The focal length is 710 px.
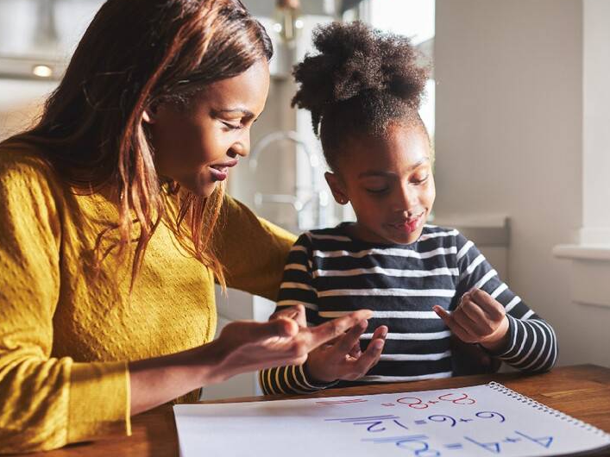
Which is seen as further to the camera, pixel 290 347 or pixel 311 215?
pixel 311 215

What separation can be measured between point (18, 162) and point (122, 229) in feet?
0.43

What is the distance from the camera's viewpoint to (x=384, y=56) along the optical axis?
3.42ft

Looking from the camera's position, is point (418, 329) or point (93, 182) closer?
point (93, 182)

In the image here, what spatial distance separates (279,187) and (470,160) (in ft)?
6.01

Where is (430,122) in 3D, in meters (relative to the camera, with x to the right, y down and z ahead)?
(0.38, -0.32, 2.11)

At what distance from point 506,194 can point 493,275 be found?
1.41ft

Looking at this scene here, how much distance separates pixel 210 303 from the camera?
1.01m

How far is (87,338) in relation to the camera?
33.2 inches

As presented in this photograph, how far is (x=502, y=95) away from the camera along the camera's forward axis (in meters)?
1.47

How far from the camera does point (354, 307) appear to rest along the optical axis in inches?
40.3

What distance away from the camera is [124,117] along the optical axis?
0.78 m

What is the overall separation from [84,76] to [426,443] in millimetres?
546

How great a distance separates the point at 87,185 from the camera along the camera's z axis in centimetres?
83

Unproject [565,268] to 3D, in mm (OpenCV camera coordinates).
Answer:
(488, 75, 1307)

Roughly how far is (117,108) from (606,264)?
2.68ft

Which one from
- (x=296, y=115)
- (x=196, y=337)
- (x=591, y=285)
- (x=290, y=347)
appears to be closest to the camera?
(x=290, y=347)

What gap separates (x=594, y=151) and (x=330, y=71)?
0.54m

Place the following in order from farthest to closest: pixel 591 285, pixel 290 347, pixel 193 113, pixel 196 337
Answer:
pixel 591 285, pixel 196 337, pixel 193 113, pixel 290 347

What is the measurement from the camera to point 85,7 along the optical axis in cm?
294

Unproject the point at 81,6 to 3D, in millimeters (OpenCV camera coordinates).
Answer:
(-919, -915, 2939)

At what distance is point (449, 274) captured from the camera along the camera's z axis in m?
1.06

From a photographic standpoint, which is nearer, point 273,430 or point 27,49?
point 273,430
